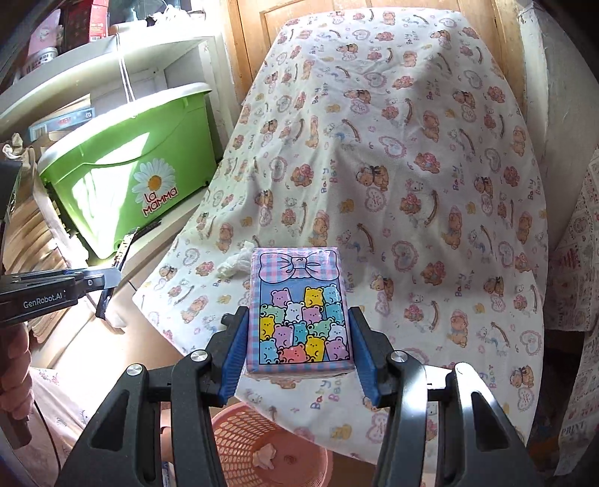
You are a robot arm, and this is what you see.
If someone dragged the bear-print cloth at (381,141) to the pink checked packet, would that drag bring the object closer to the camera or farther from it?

Closer.

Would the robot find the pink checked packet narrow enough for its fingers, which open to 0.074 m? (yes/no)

Yes.

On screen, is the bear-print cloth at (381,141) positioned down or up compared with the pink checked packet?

Up.

